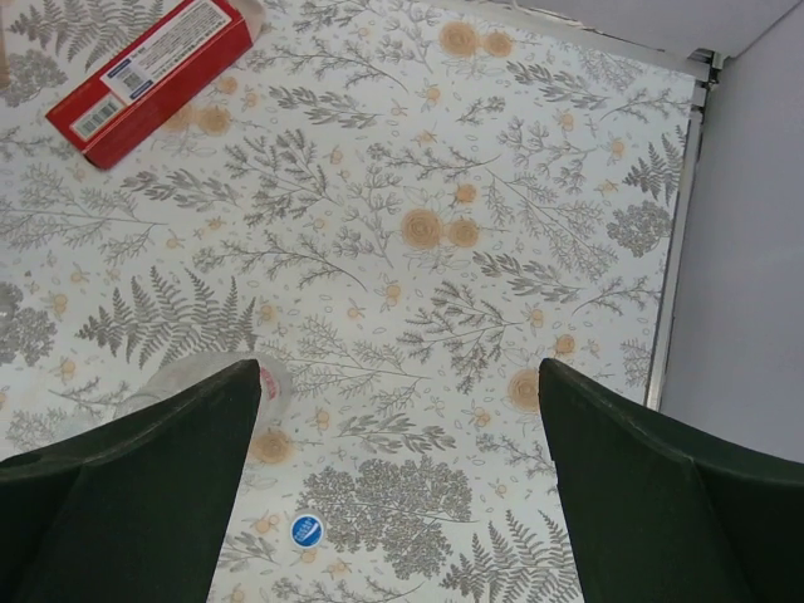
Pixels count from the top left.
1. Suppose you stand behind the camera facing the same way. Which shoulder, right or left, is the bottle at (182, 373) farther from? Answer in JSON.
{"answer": "right"}
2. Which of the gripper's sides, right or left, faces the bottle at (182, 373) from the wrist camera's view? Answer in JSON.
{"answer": "left"}
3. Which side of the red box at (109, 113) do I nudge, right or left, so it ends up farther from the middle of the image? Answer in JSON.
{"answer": "right"}
